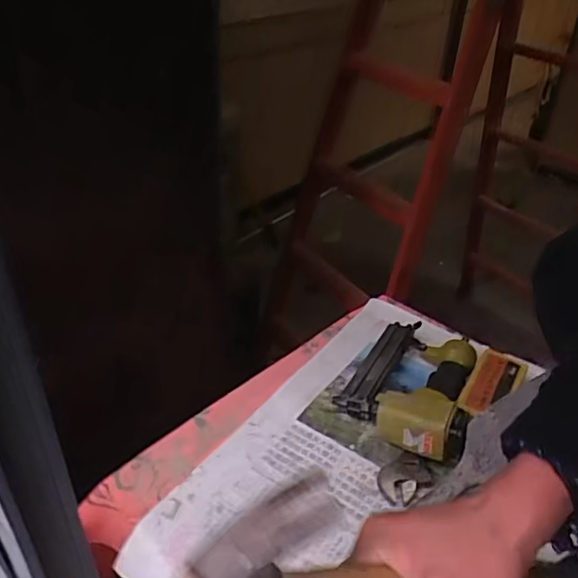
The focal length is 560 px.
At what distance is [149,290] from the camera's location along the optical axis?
146.7 centimetres

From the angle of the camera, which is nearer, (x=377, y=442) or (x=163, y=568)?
(x=163, y=568)

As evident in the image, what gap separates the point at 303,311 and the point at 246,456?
3.372 feet

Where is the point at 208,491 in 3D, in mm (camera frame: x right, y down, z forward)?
(-94, 237, 659)

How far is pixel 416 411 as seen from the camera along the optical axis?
696mm

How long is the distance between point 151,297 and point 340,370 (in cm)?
77.1

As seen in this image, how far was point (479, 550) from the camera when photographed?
12.30 inches

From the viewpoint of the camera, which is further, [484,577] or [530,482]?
[530,482]

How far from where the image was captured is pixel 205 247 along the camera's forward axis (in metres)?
1.651

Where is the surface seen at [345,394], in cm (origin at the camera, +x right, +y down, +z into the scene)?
(7.8, 14.4, 76.9)

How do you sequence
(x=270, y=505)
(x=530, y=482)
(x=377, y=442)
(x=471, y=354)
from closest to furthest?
1. (x=270, y=505)
2. (x=530, y=482)
3. (x=377, y=442)
4. (x=471, y=354)

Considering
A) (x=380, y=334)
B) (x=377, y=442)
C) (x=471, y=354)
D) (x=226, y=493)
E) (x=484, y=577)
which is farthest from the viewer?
(x=380, y=334)

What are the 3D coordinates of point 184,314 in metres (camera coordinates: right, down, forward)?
(-0.293, 0.072, 1.578)

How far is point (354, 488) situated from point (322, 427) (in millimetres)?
100

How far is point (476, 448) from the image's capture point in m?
0.686

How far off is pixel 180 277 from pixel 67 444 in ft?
1.743

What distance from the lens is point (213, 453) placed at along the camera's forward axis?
712mm

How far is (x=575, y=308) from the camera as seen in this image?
2.233 metres

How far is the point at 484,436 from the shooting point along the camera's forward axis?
700mm

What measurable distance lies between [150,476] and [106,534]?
0.105 meters

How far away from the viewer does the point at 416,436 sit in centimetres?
68.9

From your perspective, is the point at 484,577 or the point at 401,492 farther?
the point at 401,492

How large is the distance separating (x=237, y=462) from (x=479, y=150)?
217.9cm
